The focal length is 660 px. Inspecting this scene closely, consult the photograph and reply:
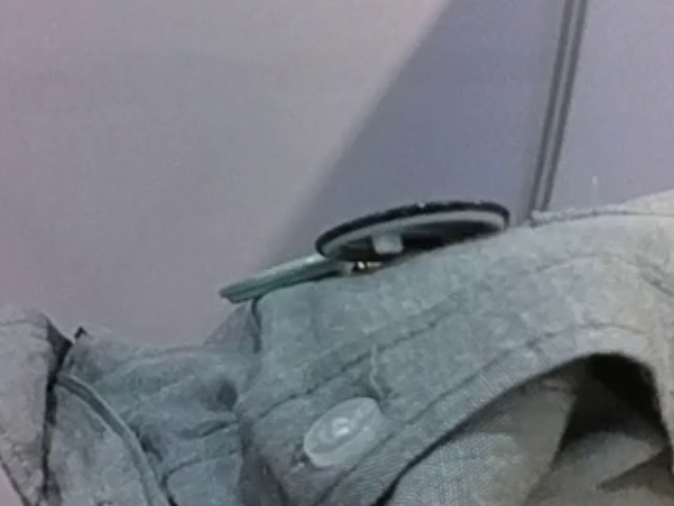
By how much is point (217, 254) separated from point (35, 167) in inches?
8.80

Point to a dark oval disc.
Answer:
(407, 229)

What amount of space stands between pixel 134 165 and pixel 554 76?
62.9cm

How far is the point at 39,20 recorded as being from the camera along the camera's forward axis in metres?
0.48

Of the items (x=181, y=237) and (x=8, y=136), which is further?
(x=181, y=237)

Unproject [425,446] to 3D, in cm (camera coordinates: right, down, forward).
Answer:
(1.1, 2.4, 7.9)

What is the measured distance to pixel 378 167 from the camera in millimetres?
781

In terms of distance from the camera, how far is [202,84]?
23.56 inches

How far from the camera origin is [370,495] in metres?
0.08

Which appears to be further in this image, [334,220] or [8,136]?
[334,220]

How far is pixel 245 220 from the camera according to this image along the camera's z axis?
0.70 m

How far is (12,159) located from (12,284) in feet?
0.39

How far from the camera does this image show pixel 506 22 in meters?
0.82

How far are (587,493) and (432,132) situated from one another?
74.2 centimetres

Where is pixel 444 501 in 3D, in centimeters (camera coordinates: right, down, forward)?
(1.3, 3.0, 7.5)

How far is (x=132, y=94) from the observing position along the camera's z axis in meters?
0.56

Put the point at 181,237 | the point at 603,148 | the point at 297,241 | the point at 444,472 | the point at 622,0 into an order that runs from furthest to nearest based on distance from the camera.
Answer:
the point at 603,148 > the point at 622,0 > the point at 297,241 > the point at 181,237 > the point at 444,472

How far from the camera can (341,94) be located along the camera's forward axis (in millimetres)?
702
